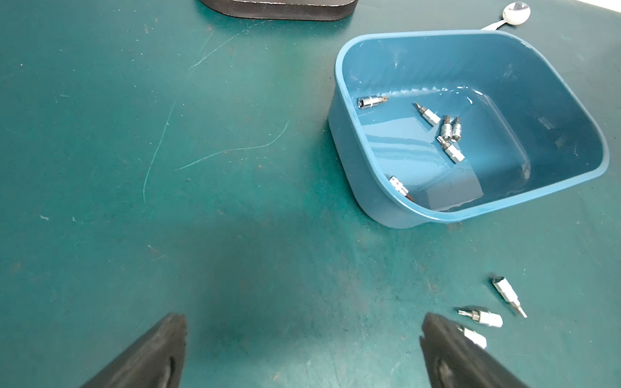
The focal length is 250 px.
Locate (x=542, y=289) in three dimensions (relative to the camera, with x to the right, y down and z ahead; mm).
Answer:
(212, 82, 231)

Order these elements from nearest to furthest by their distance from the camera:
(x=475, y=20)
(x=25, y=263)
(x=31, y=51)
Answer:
(x=25, y=263) < (x=31, y=51) < (x=475, y=20)

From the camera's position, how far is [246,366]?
0.16m

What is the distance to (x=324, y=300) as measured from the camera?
189 mm

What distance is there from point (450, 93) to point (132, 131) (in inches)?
13.32

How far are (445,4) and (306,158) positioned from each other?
35.1 centimetres

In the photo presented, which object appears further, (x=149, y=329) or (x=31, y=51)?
(x=31, y=51)

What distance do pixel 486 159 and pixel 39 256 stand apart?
1.301ft

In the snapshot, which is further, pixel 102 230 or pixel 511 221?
pixel 511 221

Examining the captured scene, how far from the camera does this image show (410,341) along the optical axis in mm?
191

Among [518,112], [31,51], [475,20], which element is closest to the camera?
[31,51]

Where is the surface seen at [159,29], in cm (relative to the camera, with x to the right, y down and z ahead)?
(-15.8, -16.1, 25.1)

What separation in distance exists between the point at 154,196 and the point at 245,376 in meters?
0.14

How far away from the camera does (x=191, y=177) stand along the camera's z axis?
20.2cm

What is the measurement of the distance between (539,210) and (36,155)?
1.506ft

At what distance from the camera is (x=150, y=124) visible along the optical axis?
0.21m

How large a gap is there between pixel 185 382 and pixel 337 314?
107 mm

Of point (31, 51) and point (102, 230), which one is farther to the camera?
point (31, 51)

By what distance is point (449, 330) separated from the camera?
0.276ft

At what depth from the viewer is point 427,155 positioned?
0.26 metres

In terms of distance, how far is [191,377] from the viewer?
15.6 centimetres

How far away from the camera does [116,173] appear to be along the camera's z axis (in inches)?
7.52

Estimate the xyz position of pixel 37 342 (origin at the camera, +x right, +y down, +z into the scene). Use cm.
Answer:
(-16.5, 8.4, 14.6)
